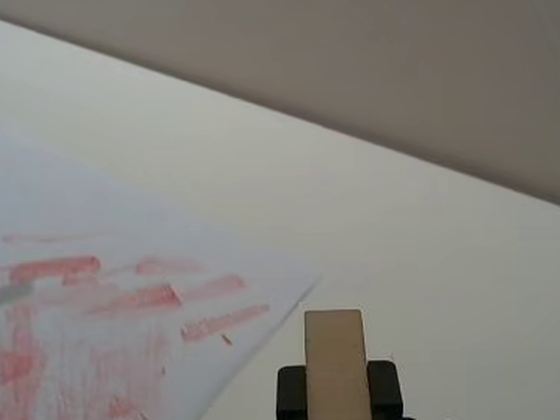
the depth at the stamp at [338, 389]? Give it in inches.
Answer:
The camera is 6.1 in from the stamp at [338, 389].
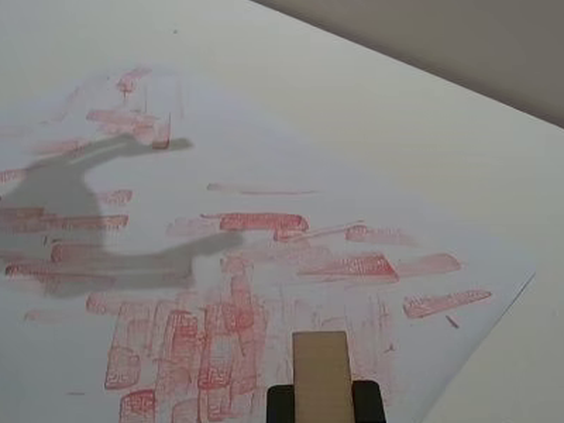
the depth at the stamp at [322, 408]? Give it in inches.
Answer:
The camera is 6.1 in from the stamp at [322, 408].
